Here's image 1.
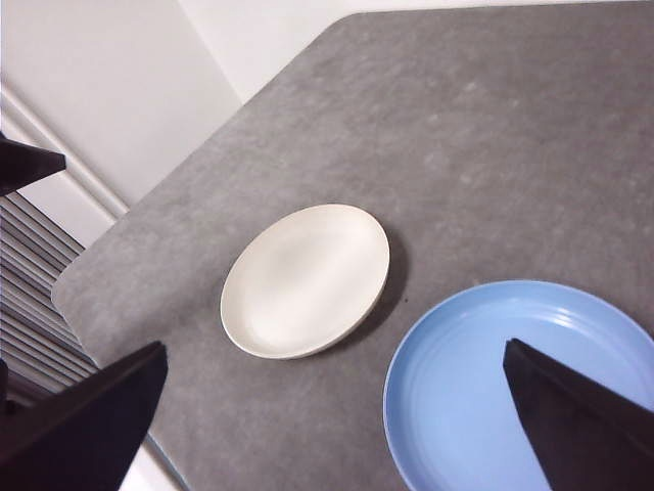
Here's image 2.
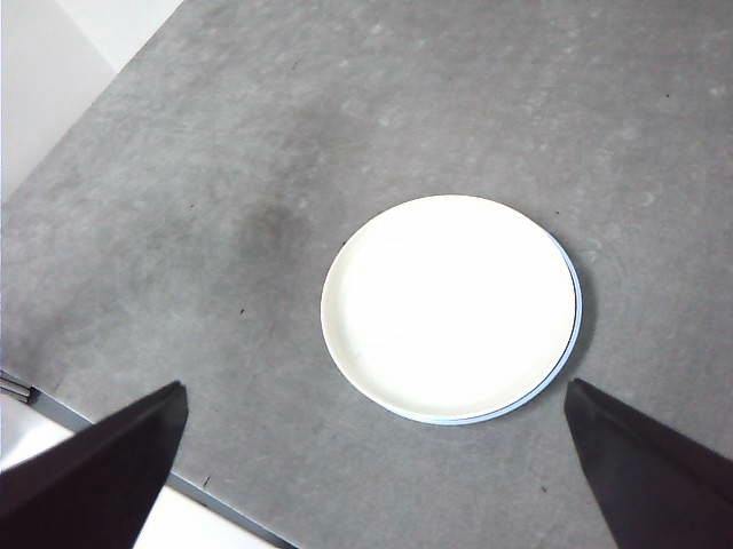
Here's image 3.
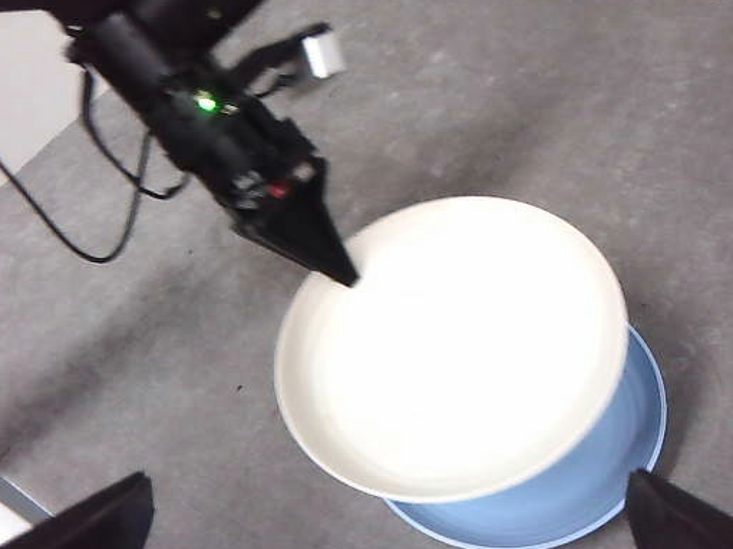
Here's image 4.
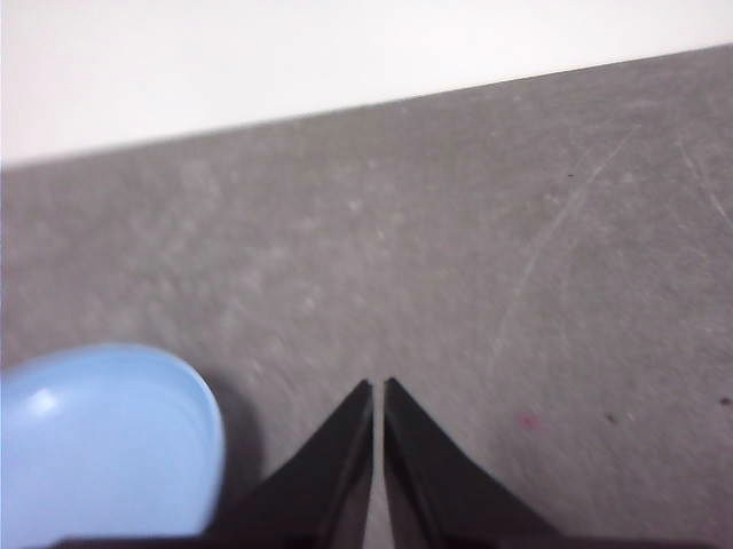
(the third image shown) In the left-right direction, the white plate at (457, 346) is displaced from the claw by 4.0cm right.
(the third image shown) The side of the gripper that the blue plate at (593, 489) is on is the right.
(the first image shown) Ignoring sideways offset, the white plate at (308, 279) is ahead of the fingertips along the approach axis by 35.5cm.
